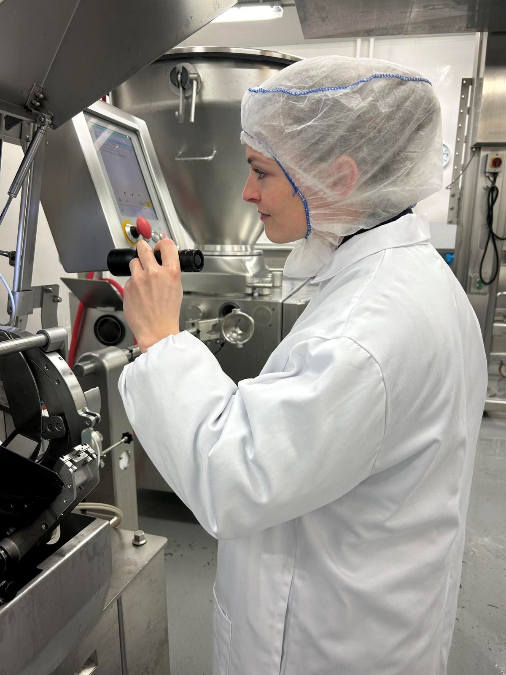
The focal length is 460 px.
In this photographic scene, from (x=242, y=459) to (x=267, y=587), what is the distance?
0.26m

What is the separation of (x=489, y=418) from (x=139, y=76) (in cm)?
264

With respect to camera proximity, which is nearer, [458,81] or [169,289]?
[169,289]

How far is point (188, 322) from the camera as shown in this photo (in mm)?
1394

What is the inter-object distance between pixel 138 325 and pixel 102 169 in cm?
62

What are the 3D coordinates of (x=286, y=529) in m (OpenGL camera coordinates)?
(0.05, -0.27, -0.65)

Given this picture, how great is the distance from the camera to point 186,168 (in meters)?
1.57

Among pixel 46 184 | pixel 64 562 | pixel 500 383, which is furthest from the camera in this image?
pixel 500 383

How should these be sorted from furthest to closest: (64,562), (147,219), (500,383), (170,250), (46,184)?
(500,383) > (147,219) > (46,184) > (170,250) > (64,562)

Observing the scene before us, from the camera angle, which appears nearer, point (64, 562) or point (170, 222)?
point (64, 562)

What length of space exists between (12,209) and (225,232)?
78cm

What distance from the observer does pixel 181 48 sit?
1454 mm

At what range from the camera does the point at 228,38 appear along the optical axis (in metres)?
3.89

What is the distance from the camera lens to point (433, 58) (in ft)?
12.3

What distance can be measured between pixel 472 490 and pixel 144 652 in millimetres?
1681

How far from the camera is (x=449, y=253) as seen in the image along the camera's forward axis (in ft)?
9.91

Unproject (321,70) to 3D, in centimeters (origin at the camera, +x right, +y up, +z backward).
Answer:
(9, 36, -62)

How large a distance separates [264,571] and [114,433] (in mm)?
548

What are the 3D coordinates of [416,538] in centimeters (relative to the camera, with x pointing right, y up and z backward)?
(22, -27, -62)

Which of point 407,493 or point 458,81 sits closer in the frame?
point 407,493

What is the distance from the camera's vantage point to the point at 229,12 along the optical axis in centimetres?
344

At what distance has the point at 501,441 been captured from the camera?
2494 mm

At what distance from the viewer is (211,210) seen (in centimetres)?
162
